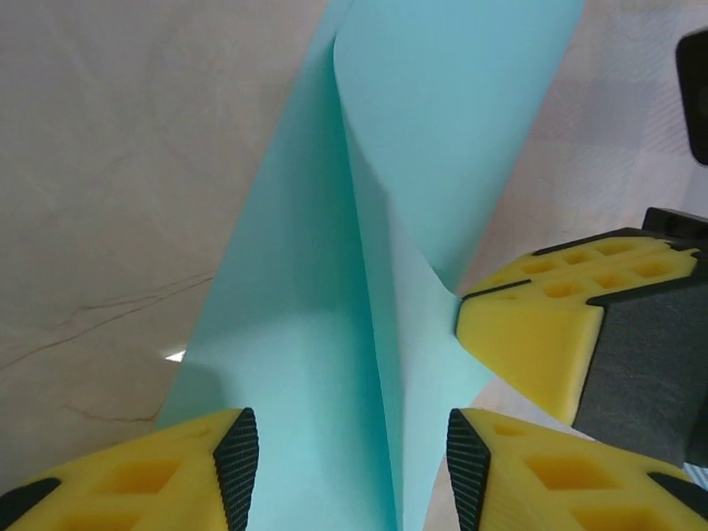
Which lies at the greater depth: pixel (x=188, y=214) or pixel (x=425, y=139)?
Pixel (x=425, y=139) is farther.

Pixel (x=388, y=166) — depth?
Estimated at 4 in.

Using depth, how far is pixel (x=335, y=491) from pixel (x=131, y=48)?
Looks like 5 in.

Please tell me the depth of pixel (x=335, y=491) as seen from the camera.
Around 5 in.

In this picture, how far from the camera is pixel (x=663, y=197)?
I'd say 16 in.

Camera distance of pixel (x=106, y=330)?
The camera is 3 in from pixel (x=106, y=330).

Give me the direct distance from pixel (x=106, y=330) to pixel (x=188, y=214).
I get 1 in.

